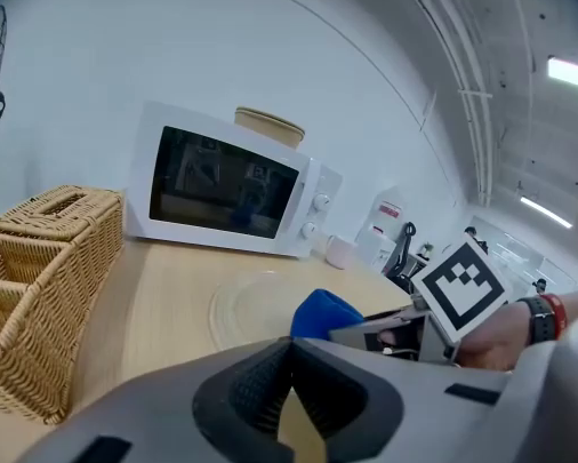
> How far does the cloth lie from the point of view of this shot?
0.20 metres
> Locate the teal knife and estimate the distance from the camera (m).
I can't find the teal knife in this picture.
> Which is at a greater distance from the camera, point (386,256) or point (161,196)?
Point (386,256)
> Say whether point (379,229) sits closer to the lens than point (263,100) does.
No
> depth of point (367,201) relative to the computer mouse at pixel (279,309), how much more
I can't answer that: there isn't a computer mouse in the photo.
